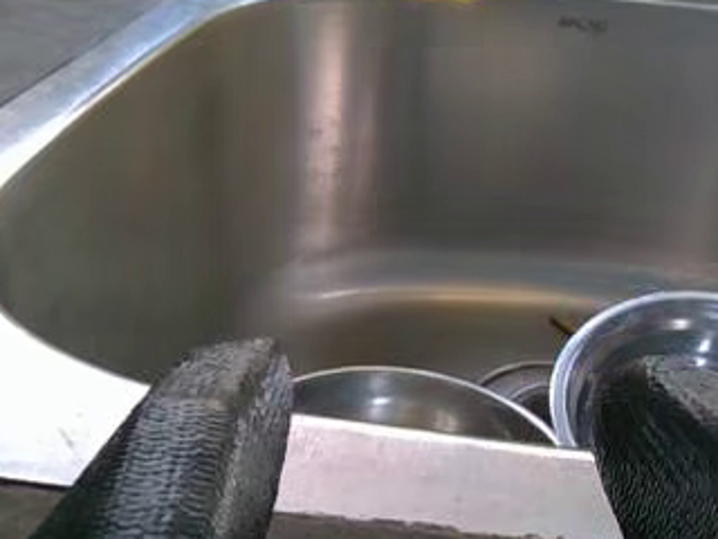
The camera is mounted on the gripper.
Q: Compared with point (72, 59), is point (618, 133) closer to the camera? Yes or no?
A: No
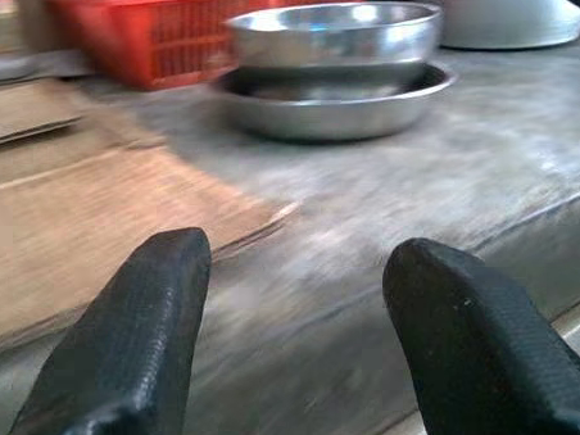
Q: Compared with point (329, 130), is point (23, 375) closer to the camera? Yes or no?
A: Yes
